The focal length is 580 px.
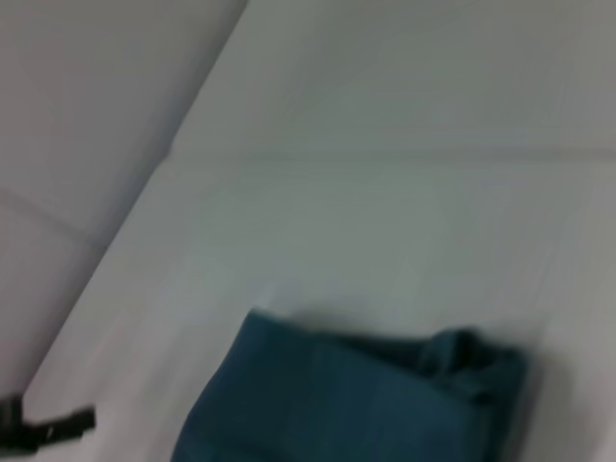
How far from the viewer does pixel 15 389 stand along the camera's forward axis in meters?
0.85

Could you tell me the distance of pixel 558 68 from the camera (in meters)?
0.49

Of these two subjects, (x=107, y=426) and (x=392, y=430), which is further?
(x=107, y=426)

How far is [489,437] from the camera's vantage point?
1.176 ft

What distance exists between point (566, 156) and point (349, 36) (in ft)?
1.23

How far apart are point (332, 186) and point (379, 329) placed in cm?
18.6

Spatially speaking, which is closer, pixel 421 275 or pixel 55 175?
pixel 421 275

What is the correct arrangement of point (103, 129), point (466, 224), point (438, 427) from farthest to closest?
point (103, 129)
point (466, 224)
point (438, 427)

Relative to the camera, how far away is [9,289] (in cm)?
83.0

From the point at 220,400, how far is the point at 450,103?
0.34 meters

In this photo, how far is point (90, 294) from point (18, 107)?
0.890 ft

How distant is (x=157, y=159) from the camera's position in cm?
93.7

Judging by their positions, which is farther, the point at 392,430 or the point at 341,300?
the point at 341,300

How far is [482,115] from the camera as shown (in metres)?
0.52

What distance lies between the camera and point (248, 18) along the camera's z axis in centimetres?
95.2

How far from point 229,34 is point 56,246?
44.6cm

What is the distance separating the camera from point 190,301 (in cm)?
65.9

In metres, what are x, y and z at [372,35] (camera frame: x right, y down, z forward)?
(0.069, -0.235, 0.696)

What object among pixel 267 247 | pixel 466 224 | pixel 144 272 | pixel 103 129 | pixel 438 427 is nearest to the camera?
pixel 438 427

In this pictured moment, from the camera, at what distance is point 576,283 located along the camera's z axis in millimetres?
384

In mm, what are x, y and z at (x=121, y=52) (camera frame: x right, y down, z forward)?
(-287, -269, 875)

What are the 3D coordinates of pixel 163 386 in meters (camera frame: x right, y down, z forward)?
(-0.159, 0.161, 0.614)

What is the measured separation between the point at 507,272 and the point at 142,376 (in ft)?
1.37
